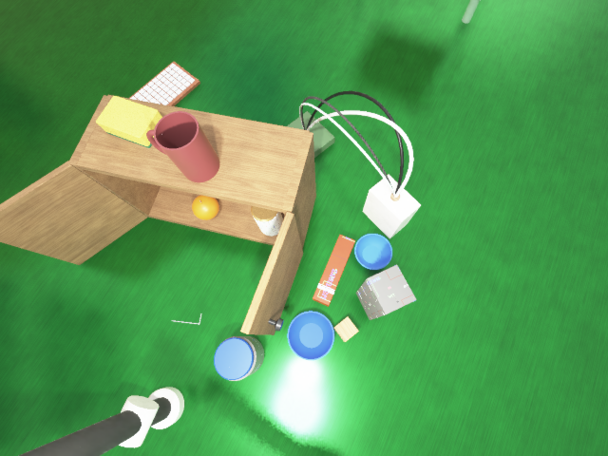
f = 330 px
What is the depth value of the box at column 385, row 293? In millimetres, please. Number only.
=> 613
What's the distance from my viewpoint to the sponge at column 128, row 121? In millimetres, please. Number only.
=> 624
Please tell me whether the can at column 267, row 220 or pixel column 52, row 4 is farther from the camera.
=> pixel column 52, row 4
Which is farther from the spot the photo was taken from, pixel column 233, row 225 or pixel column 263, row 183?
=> pixel column 233, row 225
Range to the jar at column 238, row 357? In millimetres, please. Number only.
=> 678
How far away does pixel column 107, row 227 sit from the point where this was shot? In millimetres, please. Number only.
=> 851
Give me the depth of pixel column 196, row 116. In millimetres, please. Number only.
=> 666
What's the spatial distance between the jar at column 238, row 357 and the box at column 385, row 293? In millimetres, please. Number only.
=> 330
